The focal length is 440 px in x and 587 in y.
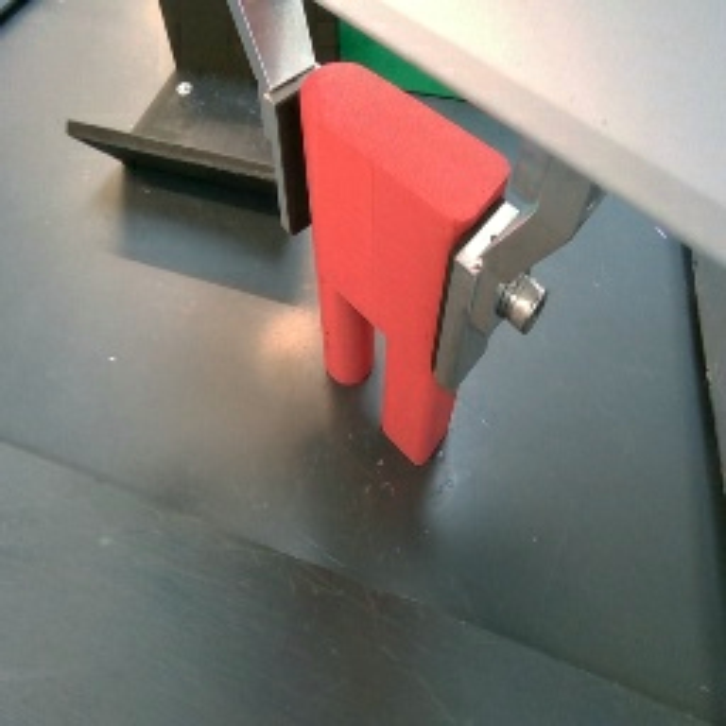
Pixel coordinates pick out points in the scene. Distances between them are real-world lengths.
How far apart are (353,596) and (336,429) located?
60 mm

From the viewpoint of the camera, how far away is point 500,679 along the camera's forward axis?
131 millimetres

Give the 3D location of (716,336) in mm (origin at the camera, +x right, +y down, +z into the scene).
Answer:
(162, -9, 196)

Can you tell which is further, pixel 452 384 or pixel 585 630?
pixel 585 630

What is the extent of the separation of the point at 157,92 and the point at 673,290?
1.090 feet

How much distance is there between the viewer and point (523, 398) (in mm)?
198

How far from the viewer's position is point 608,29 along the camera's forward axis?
60mm

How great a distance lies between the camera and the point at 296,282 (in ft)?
0.75

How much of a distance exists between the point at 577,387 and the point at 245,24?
0.17m

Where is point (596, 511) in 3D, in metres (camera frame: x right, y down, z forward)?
(0.097, 0.045, 0.176)

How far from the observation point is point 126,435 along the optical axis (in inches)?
7.61

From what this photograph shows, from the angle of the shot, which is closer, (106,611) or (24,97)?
(106,611)

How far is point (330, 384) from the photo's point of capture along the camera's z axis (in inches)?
7.99

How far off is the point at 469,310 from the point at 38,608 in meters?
0.13

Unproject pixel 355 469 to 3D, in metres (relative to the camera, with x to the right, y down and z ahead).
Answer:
(0.000, 0.033, 0.185)

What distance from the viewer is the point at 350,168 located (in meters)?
0.12

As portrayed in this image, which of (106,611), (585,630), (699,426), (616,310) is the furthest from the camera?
(616,310)

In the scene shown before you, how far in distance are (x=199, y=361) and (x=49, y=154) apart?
0.17 metres

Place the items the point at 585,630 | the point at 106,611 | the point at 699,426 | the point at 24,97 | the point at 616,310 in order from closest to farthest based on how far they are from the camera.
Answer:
the point at 106,611, the point at 585,630, the point at 699,426, the point at 616,310, the point at 24,97

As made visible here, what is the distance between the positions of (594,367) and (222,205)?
0.678 feet

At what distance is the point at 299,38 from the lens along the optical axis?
0.14 meters

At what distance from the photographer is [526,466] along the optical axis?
0.605 ft

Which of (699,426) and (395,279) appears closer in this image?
(395,279)
